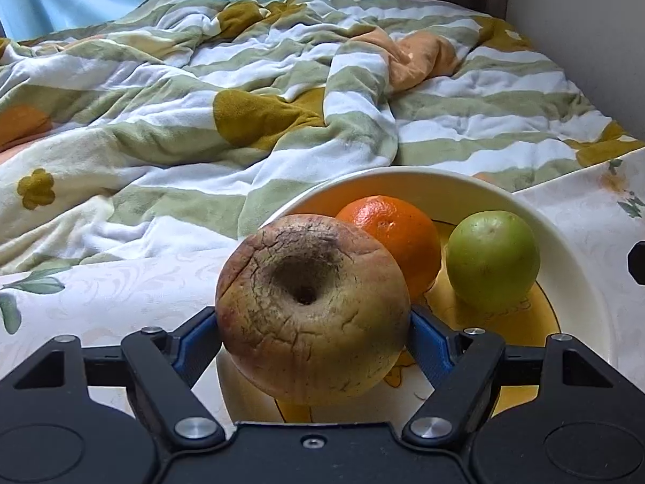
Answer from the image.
**Question:** width of the big cracked yellow-brown apple less than 34mm? (Y/N)
**Answer:** N

**Question:** In this image, would the orange located at <397, 223> be right or left of the bowl located at <564, 301>?
**Answer:** left

**Question:** For the big cracked yellow-brown apple, the stationary target, which direction must the bowl located at <564, 301> be moved horizontally in the image?
**Answer:** left

**Question:** To get the bowl located at <564, 301> over to the big cracked yellow-brown apple, would it have to move closer to the camera or farther from the camera?
**Answer:** closer

**Question:** Depth check: is the big cracked yellow-brown apple closer to or farther from the camera than the orange located at <397, 223> is? Answer closer or farther.
**Answer:** closer

**Question:** Does the orange located at <397, 223> need to move down or up in the image so that it reaches the big cracked yellow-brown apple?
**Answer:** down

